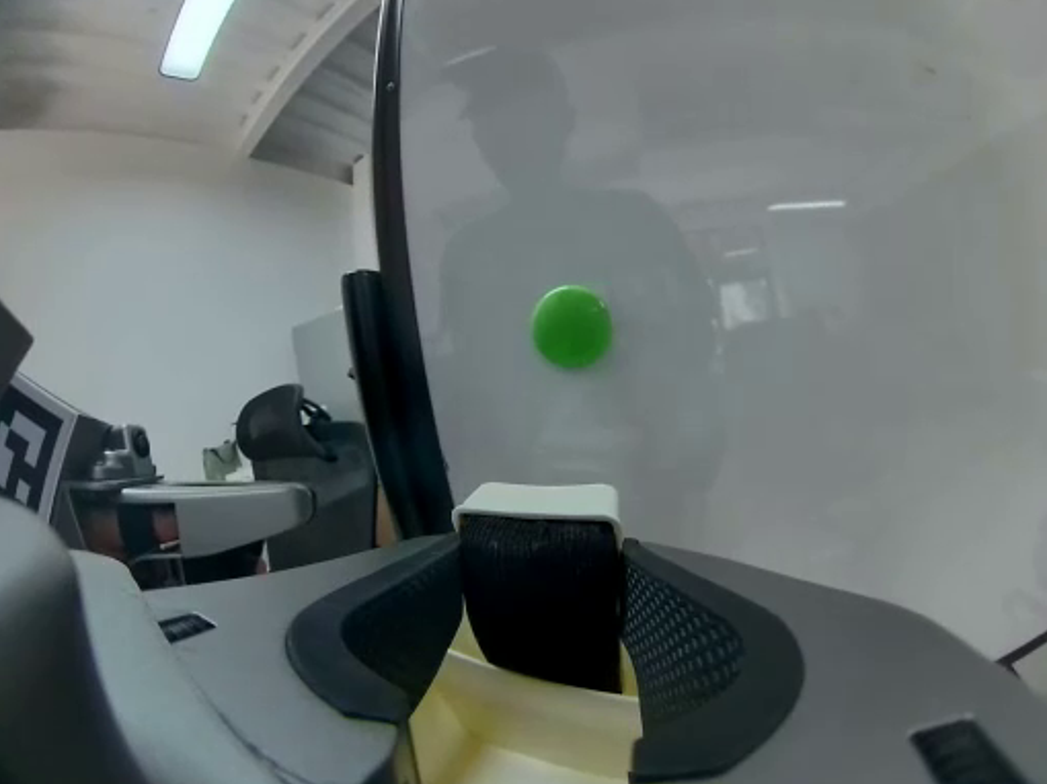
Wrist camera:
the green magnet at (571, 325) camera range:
12.5cm.
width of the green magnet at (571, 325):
3.3cm.
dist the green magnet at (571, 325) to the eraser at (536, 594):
9.7cm.
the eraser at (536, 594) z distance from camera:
8.1cm.
